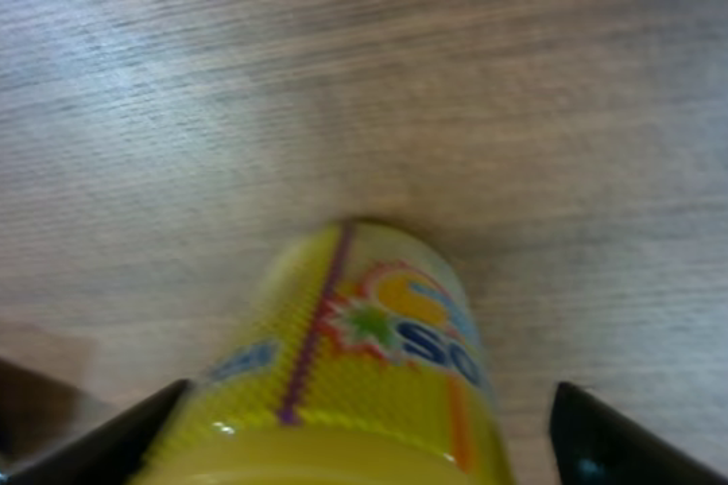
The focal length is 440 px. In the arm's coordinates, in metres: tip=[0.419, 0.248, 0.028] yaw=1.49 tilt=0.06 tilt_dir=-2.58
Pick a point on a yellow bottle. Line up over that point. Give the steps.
Yellow bottle: at (341, 399)
Where the gripper would land: (379, 315)
Error right in the picture ~ -0.003 m
Error up in the picture ~ 0.026 m, after correcting for the viewing angle (in raw pixels, the point is below the landing spot)
Picture right, in the arm's axes = (cos(yaw), sin(yaw)) = (cos(1.49), sin(1.49)) = (0.081, 0.997)
Picture up, in the arm's axes = (-sin(yaw), cos(yaw)) = (-0.997, 0.081)
Move = error right * picture right + error up * picture up = -0.003 * (0.081, 0.997) + 0.026 * (-0.997, 0.081) = (-0.026, -0.001) m
Target = tip + move = (0.419, 0.248) + (-0.026, -0.001) = (0.393, 0.247) m
Length of the move = sqrt((-0.026)**2 + (-0.001)**2) = 0.026 m
Lined up to begin with (within 0.02 m)? 0.026 >= 0.02, so no
